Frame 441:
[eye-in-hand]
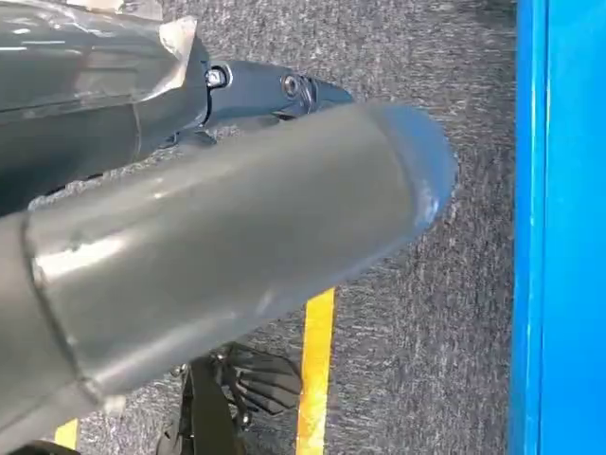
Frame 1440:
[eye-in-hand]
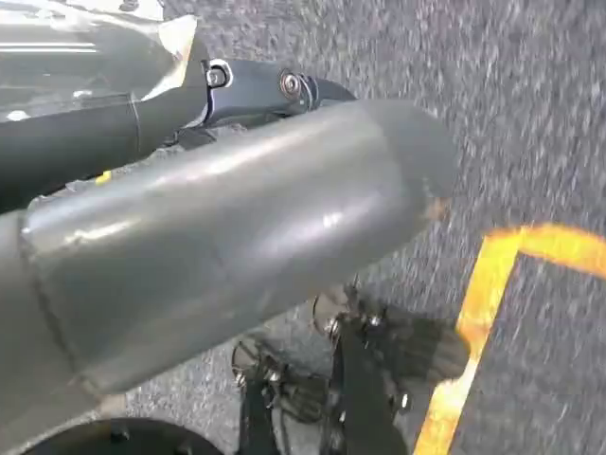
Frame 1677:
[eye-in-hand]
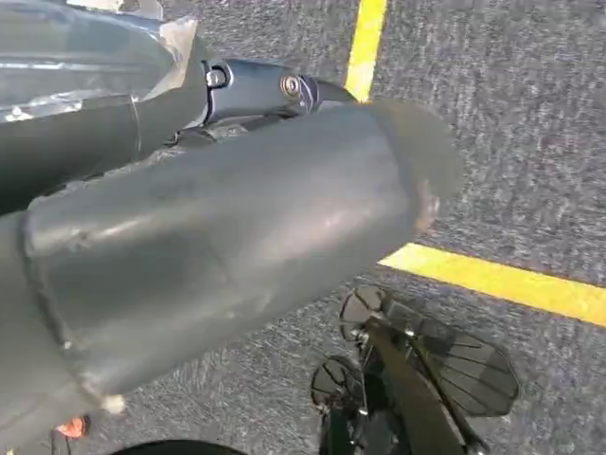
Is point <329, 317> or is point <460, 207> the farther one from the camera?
point <329, 317>

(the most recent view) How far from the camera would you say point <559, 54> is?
332 millimeters

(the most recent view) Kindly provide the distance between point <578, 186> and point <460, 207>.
89 millimeters

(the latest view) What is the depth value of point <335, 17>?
419 millimeters

